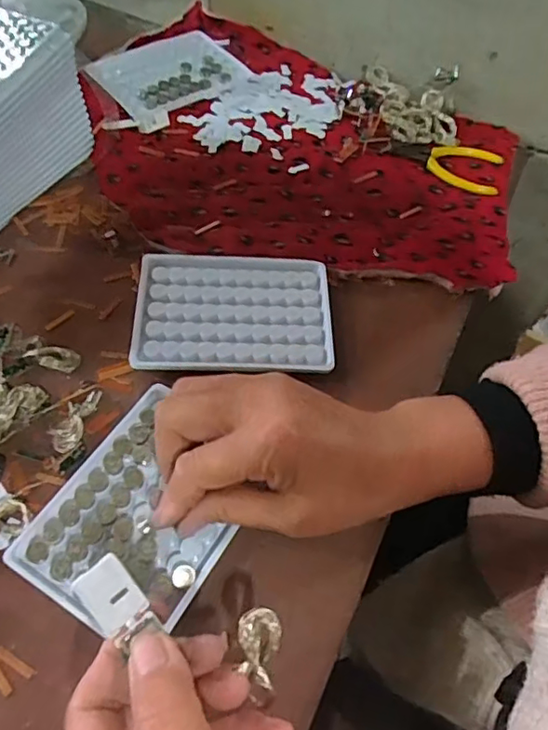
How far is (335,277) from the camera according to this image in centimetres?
42.2

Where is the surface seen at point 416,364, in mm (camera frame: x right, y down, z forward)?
(97, -1, 392)

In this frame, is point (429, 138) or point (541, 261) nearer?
point (429, 138)

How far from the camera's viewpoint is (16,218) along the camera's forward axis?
0.44 meters

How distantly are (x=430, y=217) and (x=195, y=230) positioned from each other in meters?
0.18

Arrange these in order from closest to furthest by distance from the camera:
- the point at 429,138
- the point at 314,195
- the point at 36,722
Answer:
the point at 36,722, the point at 314,195, the point at 429,138

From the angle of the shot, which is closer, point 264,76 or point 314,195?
point 314,195

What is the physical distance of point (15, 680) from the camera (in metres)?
0.27

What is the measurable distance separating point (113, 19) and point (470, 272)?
452mm

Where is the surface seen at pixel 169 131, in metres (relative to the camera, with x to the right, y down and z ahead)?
(-0.091, -0.204, 0.498)

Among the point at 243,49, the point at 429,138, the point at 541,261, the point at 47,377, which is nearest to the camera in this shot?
the point at 47,377

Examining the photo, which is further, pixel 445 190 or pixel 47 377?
pixel 445 190

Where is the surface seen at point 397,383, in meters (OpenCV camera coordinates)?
(0.082, 0.012, 0.383)

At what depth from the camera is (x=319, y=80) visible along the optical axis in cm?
56.0

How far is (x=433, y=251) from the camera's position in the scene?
1.428 feet

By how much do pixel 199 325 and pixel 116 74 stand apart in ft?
1.00

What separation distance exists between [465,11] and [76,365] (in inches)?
17.12

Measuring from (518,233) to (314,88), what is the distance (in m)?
0.27

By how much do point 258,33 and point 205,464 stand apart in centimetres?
48.7

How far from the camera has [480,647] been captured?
328 millimetres

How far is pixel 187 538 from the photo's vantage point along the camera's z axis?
0.31 meters

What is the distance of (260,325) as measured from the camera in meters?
0.39

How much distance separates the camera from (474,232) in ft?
1.49
